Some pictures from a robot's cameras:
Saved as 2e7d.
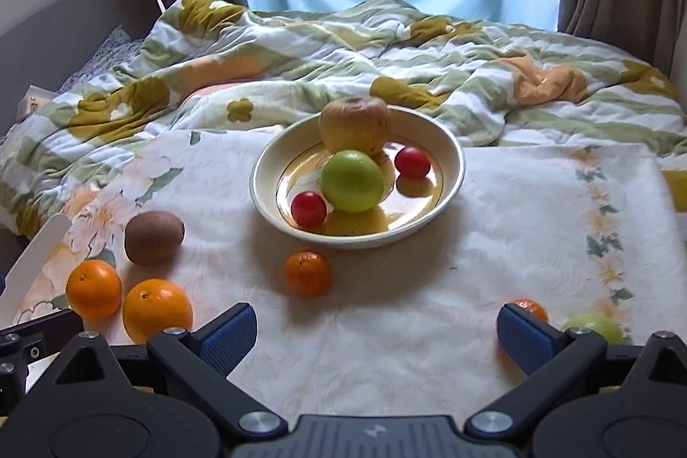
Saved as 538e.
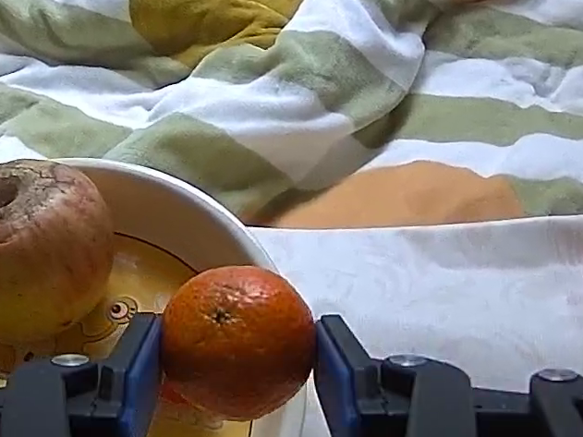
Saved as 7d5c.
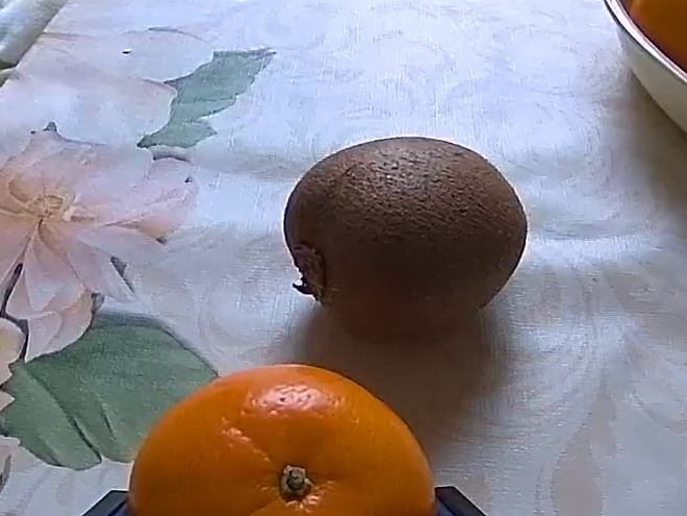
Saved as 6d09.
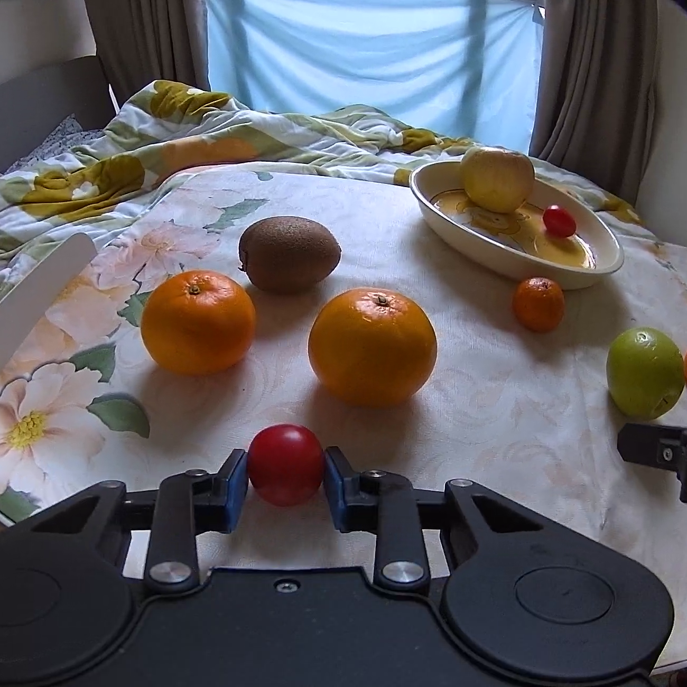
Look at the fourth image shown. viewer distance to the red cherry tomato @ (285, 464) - 13.4 centimetres
